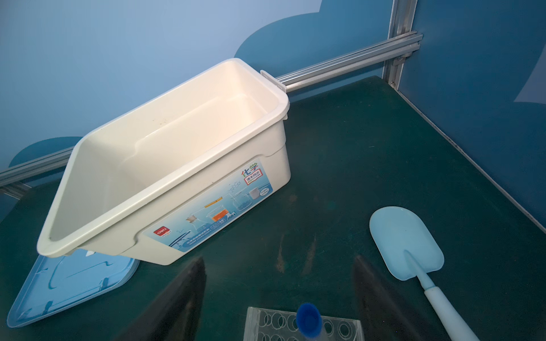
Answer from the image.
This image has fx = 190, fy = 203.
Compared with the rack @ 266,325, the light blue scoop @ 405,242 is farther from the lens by 3.5 cm.
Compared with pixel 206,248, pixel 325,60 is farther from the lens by 11.6 cm.
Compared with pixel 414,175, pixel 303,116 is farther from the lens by 16.3 cm.
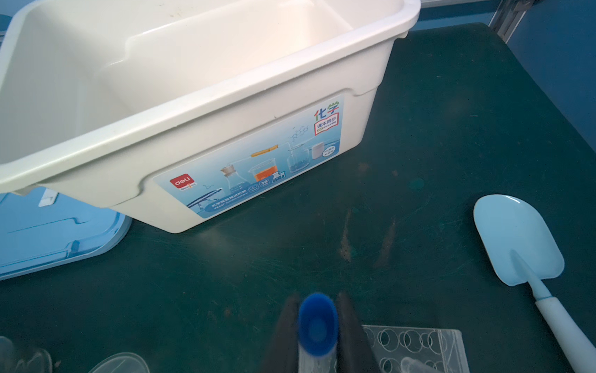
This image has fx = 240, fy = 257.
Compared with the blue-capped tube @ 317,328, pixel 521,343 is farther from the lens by 13.7 cm.
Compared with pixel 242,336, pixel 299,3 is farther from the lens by 7.3 cm.
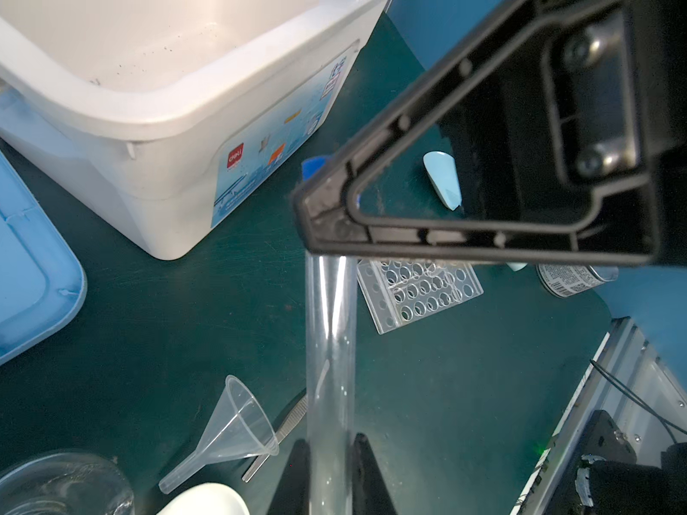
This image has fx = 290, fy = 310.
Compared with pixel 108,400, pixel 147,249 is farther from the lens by 3.2 cm.
